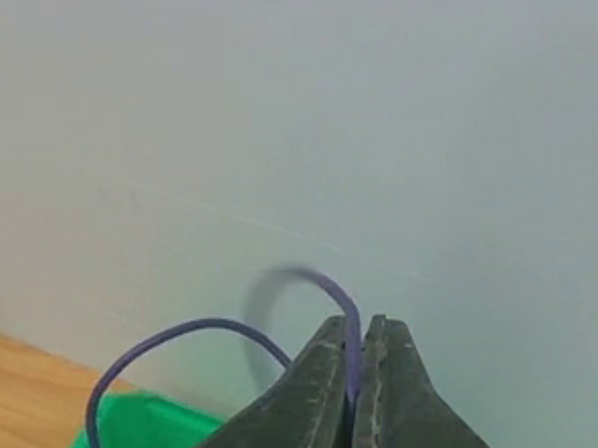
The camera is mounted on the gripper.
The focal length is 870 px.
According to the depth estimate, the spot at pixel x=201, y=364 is 67 centimeters from the camera.
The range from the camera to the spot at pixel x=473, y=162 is 44 centimeters.
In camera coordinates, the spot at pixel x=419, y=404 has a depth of 10 centimeters.
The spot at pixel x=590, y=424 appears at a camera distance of 54 centimeters.
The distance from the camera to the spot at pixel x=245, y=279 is 58 centimeters.
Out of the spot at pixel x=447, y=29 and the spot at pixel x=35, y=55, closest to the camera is the spot at pixel x=447, y=29.
